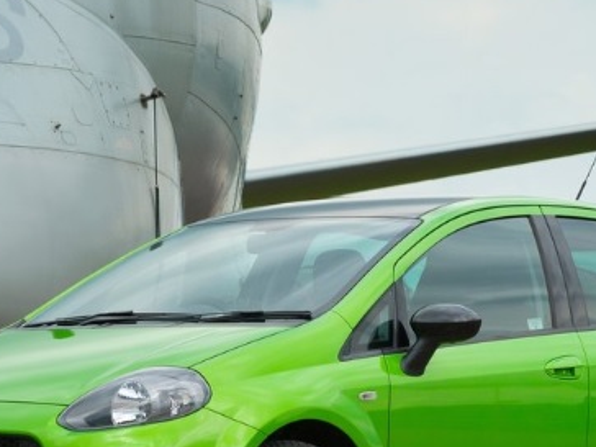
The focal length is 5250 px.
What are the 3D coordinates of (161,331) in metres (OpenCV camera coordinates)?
(-0.44, 0.34, 16.74)

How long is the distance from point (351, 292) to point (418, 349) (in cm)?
29

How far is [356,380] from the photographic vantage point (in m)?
16.5

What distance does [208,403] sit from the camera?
15680mm

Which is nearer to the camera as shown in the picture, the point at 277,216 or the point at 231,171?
the point at 277,216

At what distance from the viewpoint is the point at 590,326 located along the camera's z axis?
1838 centimetres

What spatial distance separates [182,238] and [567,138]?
18.2 metres

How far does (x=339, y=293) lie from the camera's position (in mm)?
16953

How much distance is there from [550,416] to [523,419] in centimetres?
20

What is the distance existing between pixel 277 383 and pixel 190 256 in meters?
2.61

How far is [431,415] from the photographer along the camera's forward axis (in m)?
17.0

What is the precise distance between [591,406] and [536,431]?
1.34 feet

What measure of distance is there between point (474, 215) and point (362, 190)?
60.3 ft

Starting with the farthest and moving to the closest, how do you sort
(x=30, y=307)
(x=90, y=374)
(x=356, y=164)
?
(x=356, y=164) → (x=30, y=307) → (x=90, y=374)

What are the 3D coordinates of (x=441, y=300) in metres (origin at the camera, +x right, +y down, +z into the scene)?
(0.48, 0.26, 17.70)

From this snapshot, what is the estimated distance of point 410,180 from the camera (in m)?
36.2

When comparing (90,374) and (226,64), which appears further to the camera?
(226,64)

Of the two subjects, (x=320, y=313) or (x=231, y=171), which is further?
(x=231, y=171)

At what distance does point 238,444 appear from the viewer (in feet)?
51.4

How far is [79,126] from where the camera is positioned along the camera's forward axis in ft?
78.5

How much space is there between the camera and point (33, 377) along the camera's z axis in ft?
53.2

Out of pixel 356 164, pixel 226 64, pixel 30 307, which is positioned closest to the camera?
pixel 30 307

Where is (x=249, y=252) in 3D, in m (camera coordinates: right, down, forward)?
(-0.17, 0.10, 18.31)
